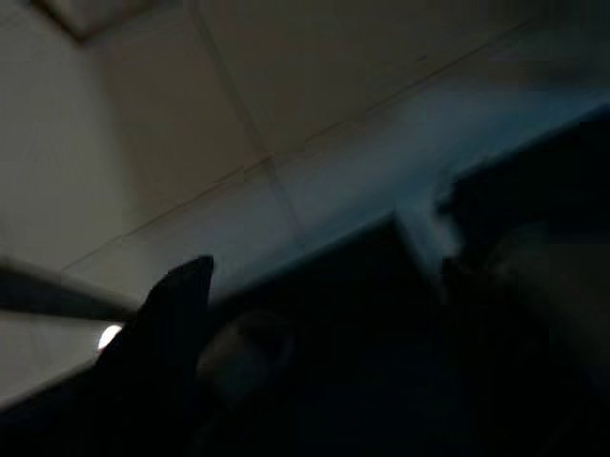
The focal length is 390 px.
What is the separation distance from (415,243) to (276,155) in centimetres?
27.3

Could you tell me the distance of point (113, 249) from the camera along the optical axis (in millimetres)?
701

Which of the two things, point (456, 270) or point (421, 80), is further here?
point (421, 80)

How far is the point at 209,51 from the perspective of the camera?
761mm

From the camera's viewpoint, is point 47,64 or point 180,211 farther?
point 47,64

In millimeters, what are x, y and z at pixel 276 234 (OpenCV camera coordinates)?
(-50, 11, 634)

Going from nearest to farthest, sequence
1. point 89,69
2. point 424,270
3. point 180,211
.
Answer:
point 424,270
point 180,211
point 89,69

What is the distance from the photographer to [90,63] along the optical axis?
81.3 cm

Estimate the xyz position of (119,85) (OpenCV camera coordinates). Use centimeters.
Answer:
(-38.3, -29.1, 78.8)

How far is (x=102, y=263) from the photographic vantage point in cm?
70.0

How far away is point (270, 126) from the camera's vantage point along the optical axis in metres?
0.681

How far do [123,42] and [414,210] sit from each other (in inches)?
27.34

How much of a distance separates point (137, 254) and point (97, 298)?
0.238 metres

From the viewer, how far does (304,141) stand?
0.658 m

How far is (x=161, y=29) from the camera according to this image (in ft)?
2.629

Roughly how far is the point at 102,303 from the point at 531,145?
625 millimetres

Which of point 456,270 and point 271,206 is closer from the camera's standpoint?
point 456,270

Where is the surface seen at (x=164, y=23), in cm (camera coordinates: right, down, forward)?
(-29.7, -42.6, 80.3)

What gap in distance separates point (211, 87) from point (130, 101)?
17.7cm

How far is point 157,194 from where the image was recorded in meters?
0.706

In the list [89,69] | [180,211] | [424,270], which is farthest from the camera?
[89,69]

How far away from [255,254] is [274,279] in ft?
0.176

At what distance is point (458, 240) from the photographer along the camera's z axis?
1.827ft
